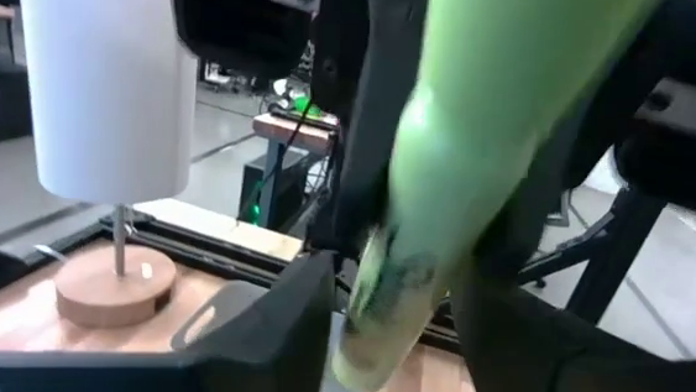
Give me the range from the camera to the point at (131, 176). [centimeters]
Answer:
42.7 cm
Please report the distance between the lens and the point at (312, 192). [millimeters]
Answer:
2350 mm
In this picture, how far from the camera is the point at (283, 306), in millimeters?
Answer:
73 mm
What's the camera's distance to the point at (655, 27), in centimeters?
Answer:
8.3 cm
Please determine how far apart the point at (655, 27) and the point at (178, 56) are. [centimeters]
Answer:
41.3 cm
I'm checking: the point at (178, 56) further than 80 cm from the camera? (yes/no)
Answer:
no
